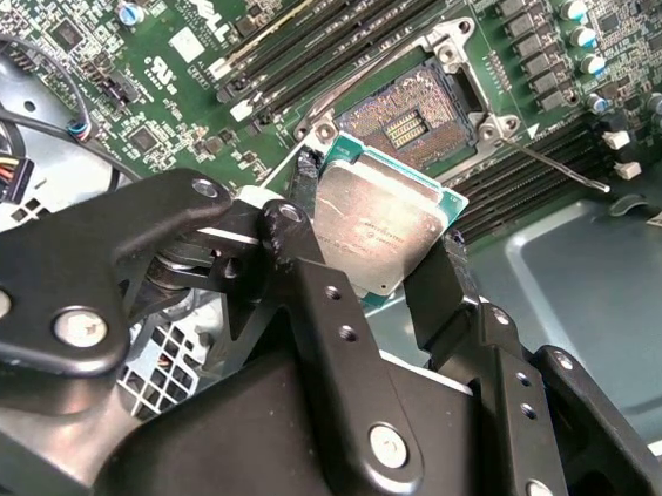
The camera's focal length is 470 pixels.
I'd like the distance from the camera to the point at <328, 435>. Measure in centimeters. A rough figure will do.

7cm.

I'd like the distance from the camera to the small flat square silver-grey cpu near <377, 231>. Measure in centimeters. A rough figure will do.

14cm.

I'd like the distance from the camera to the open socket near <418, 113>. Measure in centimeters. A rough figure will do.

24cm.

